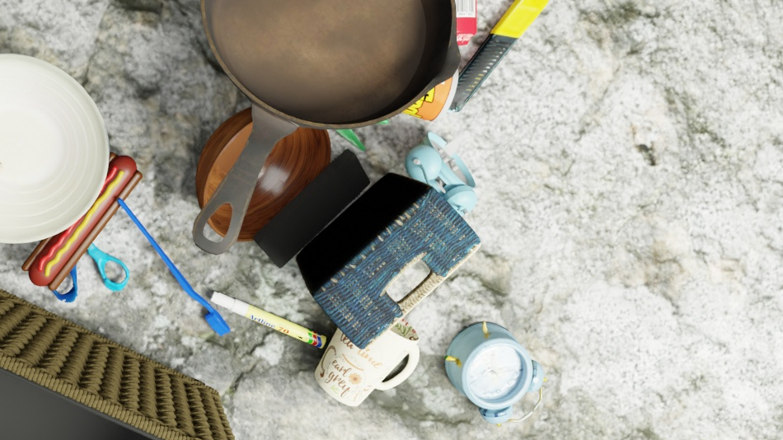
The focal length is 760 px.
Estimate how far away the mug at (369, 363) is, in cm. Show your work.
Edge pixels: (319, 361), (418, 361)
Physical span ≈ 10.7 cm
Span in the image = 418 - 319 = 99 px
Depth = focal length × physical span / span in the image = 760 × 10.7 / 99 = 82.1 cm
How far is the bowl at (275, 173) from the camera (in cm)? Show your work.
Edge pixels: (203, 249), (325, 129)
Physical span ≈ 16.8 cm
Span in the image = √((325 - 203)² + (249 - 129)²) = 171 px
Depth = focal length × physical span / span in the image = 760 × 16.8 / 171 = 74.7 cm
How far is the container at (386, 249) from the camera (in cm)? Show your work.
Edge pixels: (322, 309), (444, 197)
Physical span ≈ 15.9 cm
Span in the image = √((444 - 322)² + (309 - 197)²) = 166 px
Depth = focal length × physical span / span in the image = 760 × 15.9 / 166 = 72.8 cm
